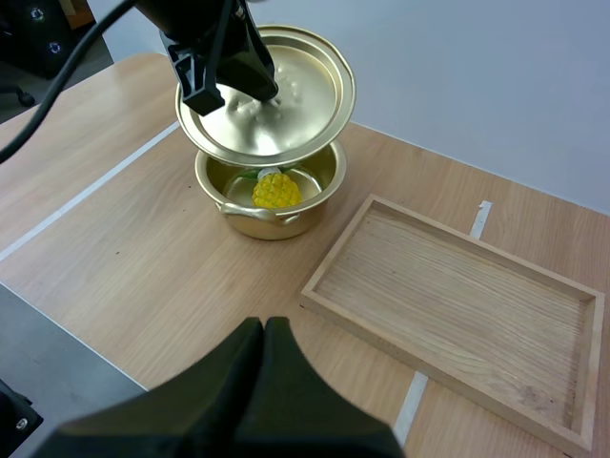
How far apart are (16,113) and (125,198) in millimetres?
1776

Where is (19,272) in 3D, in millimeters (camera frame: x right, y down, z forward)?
(-308, 43, 393)

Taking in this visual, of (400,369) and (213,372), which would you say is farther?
(400,369)

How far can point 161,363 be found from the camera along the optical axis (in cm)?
33.7

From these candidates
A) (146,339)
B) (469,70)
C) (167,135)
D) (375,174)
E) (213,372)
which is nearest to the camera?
(213,372)

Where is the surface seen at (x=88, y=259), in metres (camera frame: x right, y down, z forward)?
(-0.242, 0.030, 0.405)

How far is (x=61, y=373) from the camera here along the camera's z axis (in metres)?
1.005

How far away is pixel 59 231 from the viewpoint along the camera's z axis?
42.8cm

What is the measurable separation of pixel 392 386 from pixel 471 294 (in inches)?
5.08

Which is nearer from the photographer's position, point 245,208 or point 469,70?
point 245,208

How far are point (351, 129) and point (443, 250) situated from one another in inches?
9.62

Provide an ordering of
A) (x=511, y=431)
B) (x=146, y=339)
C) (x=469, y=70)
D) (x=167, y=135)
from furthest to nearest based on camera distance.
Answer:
(x=167, y=135) > (x=469, y=70) > (x=146, y=339) > (x=511, y=431)

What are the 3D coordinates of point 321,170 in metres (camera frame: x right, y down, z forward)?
(0.017, -0.076, 0.459)

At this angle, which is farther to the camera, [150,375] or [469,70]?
[469,70]

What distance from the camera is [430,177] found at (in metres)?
0.497

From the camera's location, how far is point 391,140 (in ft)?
1.789

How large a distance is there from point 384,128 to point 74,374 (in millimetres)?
1035

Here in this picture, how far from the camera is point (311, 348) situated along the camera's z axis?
34.9 cm

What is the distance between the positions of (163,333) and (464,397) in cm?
28.2

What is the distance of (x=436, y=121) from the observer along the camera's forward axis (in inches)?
19.67

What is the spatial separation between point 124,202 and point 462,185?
434mm

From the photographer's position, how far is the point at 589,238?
1.440 feet

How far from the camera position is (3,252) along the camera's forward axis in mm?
408
